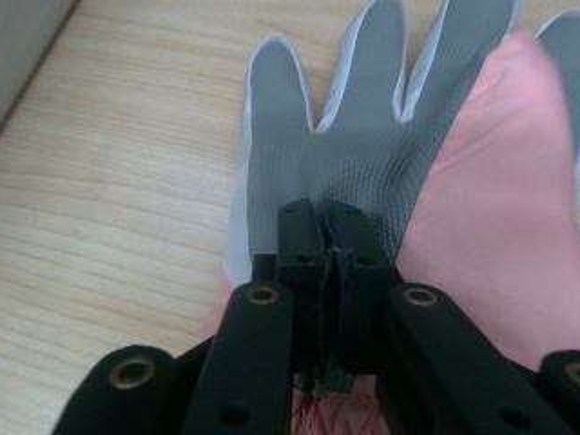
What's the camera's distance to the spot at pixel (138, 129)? Roughly 17.2 cm.
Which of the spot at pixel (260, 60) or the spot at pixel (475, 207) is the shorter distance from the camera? The spot at pixel (475, 207).
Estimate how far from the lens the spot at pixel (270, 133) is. Roughly 13.9 cm.
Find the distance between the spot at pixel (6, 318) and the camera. Roughly 14.4 cm.
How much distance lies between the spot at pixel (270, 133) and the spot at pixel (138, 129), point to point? Roughly 6.9 cm.
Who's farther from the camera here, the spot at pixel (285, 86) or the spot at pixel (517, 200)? The spot at pixel (285, 86).
